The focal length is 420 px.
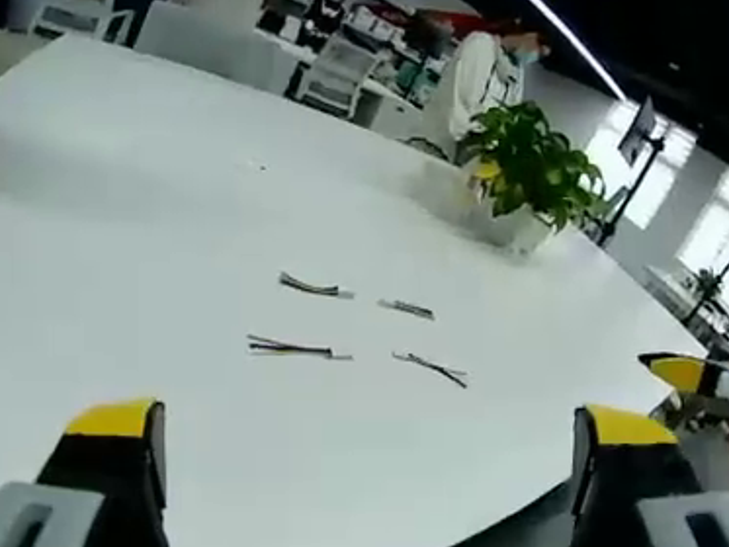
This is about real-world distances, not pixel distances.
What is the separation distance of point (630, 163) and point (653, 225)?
3350 mm

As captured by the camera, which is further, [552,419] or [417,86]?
[417,86]

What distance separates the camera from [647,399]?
2.053 ft

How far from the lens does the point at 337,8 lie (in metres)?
4.54

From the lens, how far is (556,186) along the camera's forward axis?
2.697ft

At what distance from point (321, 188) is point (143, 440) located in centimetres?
63.9

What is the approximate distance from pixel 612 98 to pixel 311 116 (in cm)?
565.1

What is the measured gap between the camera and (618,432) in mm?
92

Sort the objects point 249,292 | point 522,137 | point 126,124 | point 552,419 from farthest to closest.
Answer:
point 522,137 > point 126,124 > point 552,419 > point 249,292

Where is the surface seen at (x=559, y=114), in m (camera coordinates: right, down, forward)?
(2.987, -2.353, 5.440)

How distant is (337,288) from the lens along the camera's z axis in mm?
472

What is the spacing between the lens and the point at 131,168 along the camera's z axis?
443mm

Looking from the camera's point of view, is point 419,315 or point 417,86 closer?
point 419,315

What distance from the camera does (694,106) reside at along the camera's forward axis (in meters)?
3.67

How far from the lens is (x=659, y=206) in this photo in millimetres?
4503

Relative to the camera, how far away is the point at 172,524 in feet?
0.61

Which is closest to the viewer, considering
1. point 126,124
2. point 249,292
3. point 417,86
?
point 249,292

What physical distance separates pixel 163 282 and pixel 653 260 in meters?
5.76

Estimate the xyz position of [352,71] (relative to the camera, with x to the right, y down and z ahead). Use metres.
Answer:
(-0.105, -1.620, 3.047)

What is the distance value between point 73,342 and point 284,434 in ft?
0.54

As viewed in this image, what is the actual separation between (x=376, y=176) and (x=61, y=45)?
81.3 cm

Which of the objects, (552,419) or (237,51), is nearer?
(552,419)

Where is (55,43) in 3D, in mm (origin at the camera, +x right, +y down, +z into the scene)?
(-707, -478, 622)
